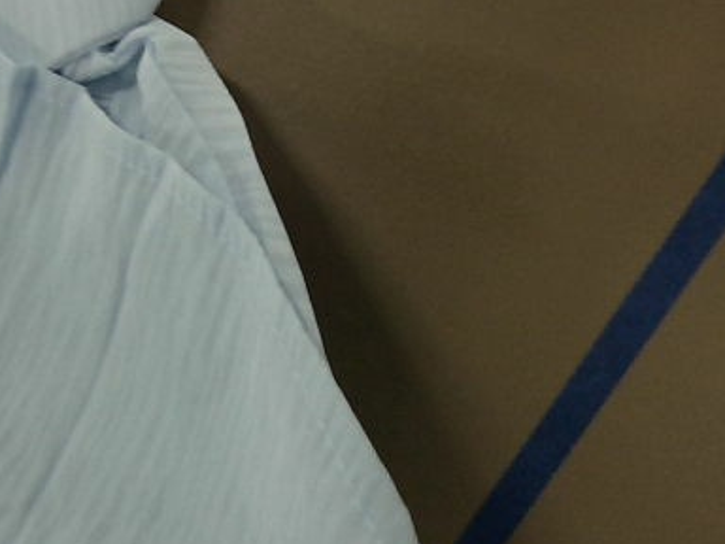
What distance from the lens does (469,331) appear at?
22.5 cm

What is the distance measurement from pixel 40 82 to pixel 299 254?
8.1cm

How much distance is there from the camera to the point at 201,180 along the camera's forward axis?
8.47 inches

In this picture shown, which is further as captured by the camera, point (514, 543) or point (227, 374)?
point (514, 543)

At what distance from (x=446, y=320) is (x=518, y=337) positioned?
0.018 m

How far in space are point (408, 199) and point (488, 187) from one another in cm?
2.0

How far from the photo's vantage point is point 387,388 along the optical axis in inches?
8.98

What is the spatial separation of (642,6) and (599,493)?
4.68 inches

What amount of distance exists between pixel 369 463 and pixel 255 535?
1.69 inches

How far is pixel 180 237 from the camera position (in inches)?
8.53

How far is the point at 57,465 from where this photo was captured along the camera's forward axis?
222mm

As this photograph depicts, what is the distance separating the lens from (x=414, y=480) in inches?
9.07

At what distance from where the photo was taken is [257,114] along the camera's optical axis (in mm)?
223

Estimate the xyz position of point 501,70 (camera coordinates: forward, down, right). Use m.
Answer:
(0.216, -0.050, 0.034)

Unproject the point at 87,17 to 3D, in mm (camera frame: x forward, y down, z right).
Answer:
(218, -66, -71)

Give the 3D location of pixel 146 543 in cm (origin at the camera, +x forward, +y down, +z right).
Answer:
(21.8, 6.7, -5.4)

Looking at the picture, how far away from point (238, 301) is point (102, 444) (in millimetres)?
52

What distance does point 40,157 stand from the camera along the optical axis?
0.220m

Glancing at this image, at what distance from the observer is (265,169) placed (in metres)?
0.224

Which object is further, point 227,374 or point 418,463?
point 418,463
